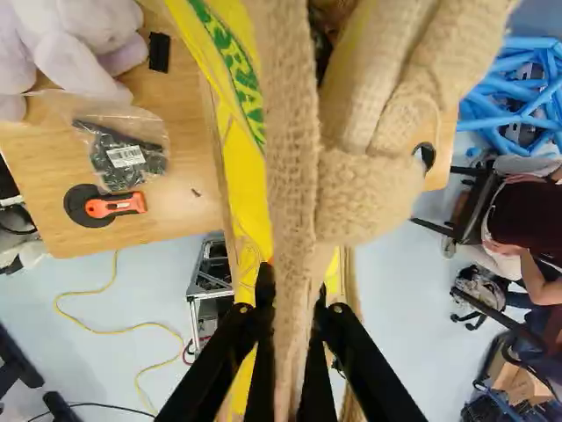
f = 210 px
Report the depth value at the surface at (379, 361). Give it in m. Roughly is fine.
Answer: 0.10
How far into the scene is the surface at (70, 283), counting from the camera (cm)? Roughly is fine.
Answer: 107
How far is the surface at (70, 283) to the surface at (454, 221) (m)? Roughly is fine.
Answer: 2.50
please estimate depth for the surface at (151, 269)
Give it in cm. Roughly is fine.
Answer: 114
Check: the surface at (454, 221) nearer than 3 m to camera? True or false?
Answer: True
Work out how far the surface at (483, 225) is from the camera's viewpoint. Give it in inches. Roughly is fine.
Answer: 44
